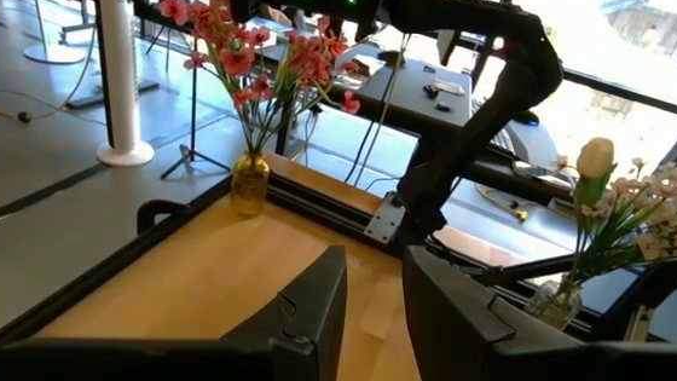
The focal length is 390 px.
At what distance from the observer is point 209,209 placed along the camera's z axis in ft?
2.366

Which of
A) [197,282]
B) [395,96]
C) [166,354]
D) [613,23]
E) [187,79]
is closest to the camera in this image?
[166,354]

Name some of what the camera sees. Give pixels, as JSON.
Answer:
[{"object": "window", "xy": [661, 48]}]

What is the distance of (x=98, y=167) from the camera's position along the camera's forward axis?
2102 mm

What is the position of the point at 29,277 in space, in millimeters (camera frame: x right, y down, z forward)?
(-1173, 330, 1462)

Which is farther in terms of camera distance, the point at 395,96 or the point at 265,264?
the point at 395,96

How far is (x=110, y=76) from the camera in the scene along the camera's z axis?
77.06 inches

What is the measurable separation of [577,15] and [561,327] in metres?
3.154

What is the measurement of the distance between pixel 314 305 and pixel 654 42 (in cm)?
379.4

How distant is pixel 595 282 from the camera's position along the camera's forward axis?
2.191 feet

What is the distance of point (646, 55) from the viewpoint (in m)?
2.902

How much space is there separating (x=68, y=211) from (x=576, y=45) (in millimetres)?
3551

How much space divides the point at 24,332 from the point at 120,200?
65.22 inches

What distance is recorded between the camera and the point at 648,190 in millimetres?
490

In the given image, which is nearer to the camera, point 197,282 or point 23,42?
point 197,282

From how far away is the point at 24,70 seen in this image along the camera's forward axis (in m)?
2.823

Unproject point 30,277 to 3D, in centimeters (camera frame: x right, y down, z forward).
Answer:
(-116.9, 33.1, 146.3)

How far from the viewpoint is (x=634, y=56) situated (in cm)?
293.2
